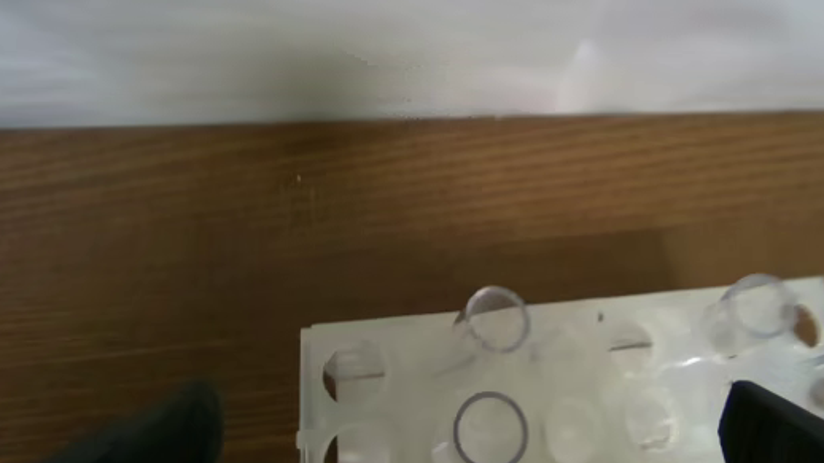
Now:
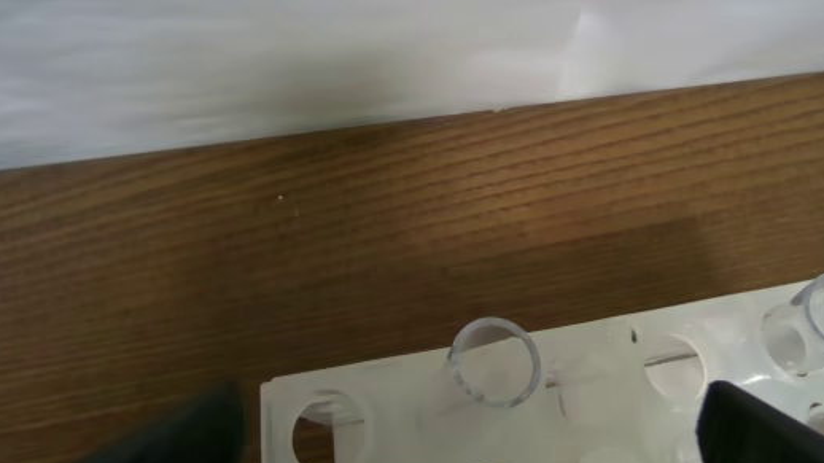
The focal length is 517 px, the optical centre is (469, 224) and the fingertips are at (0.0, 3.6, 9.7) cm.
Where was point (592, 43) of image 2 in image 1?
[588, 68]
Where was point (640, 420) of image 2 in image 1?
[598, 381]
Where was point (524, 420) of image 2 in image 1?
[510, 370]
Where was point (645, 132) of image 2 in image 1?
[626, 150]
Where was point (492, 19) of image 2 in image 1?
[501, 40]
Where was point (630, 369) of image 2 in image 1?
[595, 342]
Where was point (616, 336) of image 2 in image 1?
[587, 315]
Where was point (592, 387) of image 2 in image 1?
[564, 353]
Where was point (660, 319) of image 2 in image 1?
[623, 304]
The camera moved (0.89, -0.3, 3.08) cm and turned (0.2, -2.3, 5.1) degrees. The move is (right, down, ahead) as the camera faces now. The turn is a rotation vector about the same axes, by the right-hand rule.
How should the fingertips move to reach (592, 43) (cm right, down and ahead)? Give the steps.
In image 1: (588, 68)
Lens distortion: small
With the camera's turn undone = (588, 68) rotated by (-0.2, 2.3, -5.1) degrees = (595, 58)
Disparity in y = 58 − 43 = 15 px
Pixels from centre = 58 − 224 = -166 px
Depth = (focal length × move down − pixels from centre × move ahead) ÷ disparity = (517 × (-0.3) − (-166) × 3.08) ÷ 15 = (-155.1 − (-511.28)) ÷ 15 = 356.18 ÷ 15 = 23.7 cm
Right of the camera = (x − centre x) × depth ÷ focal length = (592 − 469) × 23.7 ÷ 517 = 5.6 cm
Down from the camera = (y − centre y) × depth ÷ focal length = (43 − 224) × 23.7 ÷ 517 = -8.3 cm
From the fingertips = (right, down, depth) − fingertips = (5.6, -8.3, 23.7) − (0.0, 3.6, 9.7) = (5.6, -11.9, 14.0) cm
Would closing now pinch that exact spot? no
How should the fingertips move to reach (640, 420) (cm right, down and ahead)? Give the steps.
In image 1: (598, 381)
Lens distortion: small
With the camera's turn undone = (598, 381) rotated by (-0.2, 2.3, -5.1) degrees = (634, 372)
Disparity in y = 372 − 420 = -48 px
Pixels from centre = 372 − 224 = 148 px
Depth = (focal length × move down − pixels from centre × move ahead) ÷ disparity = (517 × (-0.3) − 148 × 3.08) ÷ (-48) = (-155.1 − 455.84) ÷ (-48) = -610.94 ÷ (-48) = 12.7 cm
Right of the camera = (x − centre x) × depth ÷ focal length = (640 − 469) × 12.7 ÷ 517 = 4.2 cm
Down from the camera = (y − centre y) × depth ÷ focal length = (420 − 224) × 12.7 ÷ 517 = 4.8 cm
From the fingertips = (right, down, depth) − fingertips = (4.2, 4.8, 12.7) − (0.0, 3.6, 9.7) = (4.2, 1.2, 3.0) cm
Would closing now pinch that exact spot? no
